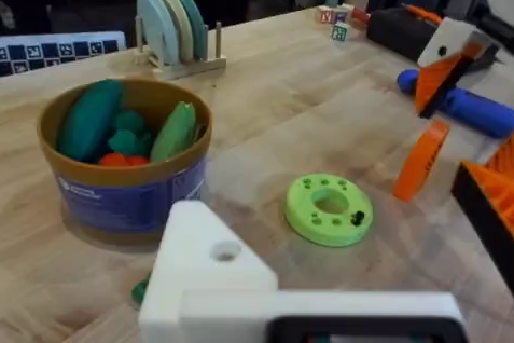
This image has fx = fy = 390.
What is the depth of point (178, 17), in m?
0.551
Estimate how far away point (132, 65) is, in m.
0.612
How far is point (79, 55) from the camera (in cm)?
143.7
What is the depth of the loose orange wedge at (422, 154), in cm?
42.5
